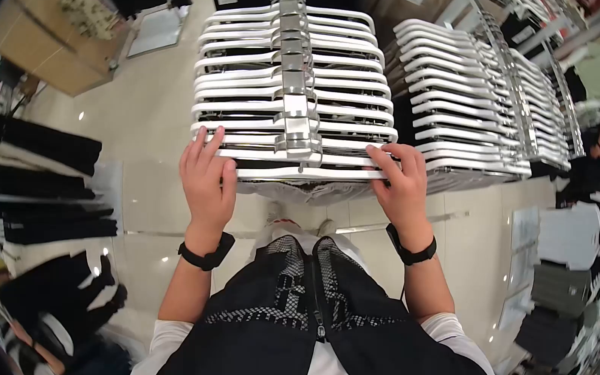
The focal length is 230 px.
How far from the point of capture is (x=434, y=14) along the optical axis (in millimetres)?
432

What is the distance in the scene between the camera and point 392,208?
328mm

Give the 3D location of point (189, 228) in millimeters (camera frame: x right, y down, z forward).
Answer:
(-176, 67, 338)

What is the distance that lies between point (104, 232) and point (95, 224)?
0.411ft

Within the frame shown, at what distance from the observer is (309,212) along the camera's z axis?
1501 millimetres

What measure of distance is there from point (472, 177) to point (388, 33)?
0.47 metres

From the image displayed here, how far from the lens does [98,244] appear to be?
4.380 feet

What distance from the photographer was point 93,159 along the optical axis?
0.99 m

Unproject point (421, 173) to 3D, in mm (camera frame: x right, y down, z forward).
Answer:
(178, -19, 307)

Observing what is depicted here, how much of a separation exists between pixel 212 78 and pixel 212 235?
260 mm

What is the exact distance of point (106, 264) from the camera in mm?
1314

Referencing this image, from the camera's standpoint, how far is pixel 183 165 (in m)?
0.32

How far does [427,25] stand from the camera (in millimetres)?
371

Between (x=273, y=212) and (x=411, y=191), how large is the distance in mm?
1187

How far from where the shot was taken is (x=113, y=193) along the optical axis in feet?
4.23

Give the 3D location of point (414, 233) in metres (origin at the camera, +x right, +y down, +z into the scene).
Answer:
(0.178, 0.074, 0.326)

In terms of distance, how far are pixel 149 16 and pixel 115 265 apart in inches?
92.00
